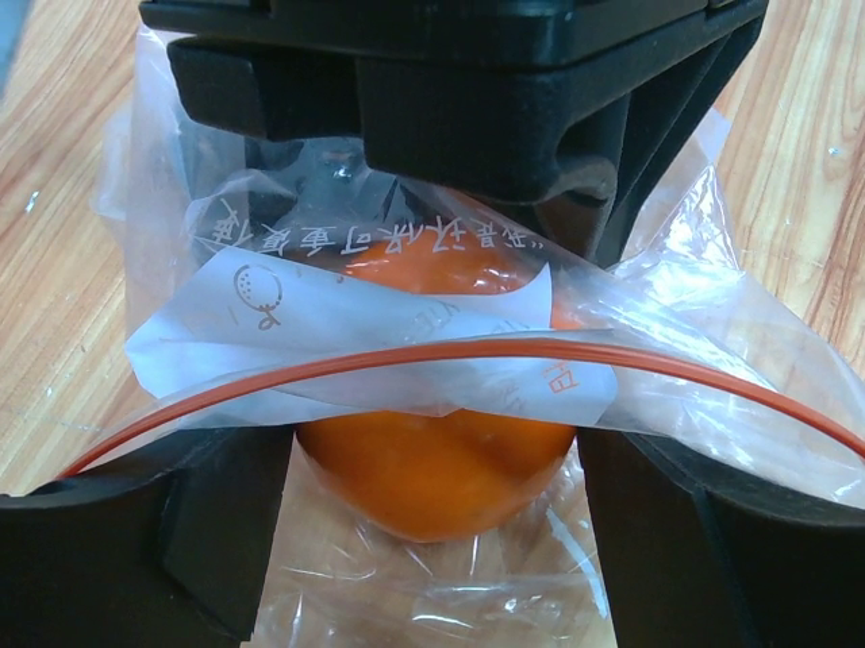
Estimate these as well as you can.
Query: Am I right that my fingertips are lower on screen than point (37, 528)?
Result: No.
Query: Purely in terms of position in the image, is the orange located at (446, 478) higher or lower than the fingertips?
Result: Lower.
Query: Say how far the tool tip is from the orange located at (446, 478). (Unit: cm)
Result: 4 cm.
